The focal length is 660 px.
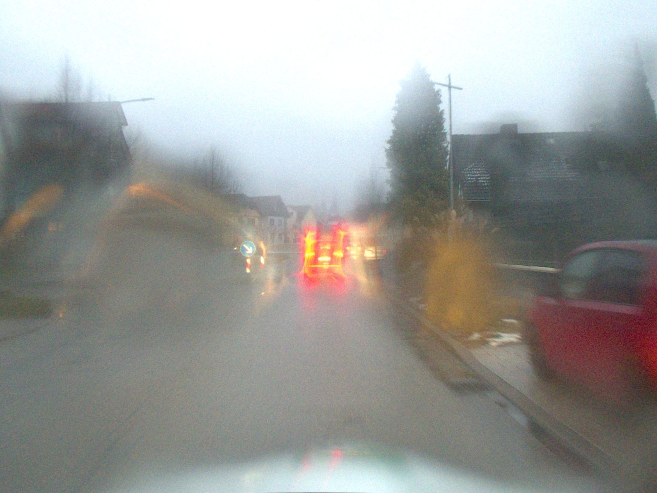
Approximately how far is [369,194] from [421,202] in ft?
14.1

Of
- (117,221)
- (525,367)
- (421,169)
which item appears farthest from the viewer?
(421,169)

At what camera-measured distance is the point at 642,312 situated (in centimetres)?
511

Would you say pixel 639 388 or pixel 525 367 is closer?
pixel 639 388

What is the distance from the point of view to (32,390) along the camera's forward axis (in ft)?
23.6

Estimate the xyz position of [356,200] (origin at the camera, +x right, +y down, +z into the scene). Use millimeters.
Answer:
(1706, -2671, 40575)

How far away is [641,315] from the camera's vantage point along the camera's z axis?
5116 millimetres

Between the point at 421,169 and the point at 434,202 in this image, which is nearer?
the point at 434,202

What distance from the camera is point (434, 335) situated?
11.1 meters

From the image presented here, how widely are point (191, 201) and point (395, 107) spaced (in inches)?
673

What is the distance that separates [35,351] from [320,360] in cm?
452

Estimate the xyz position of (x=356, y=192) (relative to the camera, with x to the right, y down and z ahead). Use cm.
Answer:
(172, -317, 4072)

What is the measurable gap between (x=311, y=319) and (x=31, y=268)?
23.6 m

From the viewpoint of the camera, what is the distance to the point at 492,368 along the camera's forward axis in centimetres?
817

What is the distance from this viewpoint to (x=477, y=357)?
28.8ft

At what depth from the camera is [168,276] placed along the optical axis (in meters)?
33.6

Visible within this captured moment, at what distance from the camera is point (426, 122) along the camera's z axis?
37992 mm

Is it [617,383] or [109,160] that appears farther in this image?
[109,160]

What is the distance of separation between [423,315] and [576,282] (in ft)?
20.8

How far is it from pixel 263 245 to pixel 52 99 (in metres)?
9.55

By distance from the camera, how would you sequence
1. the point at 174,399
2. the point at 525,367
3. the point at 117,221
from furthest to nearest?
the point at 117,221 → the point at 525,367 → the point at 174,399

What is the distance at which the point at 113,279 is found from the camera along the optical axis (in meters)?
26.6

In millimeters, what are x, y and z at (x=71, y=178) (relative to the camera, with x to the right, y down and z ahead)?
(-9932, -2512, 25370)
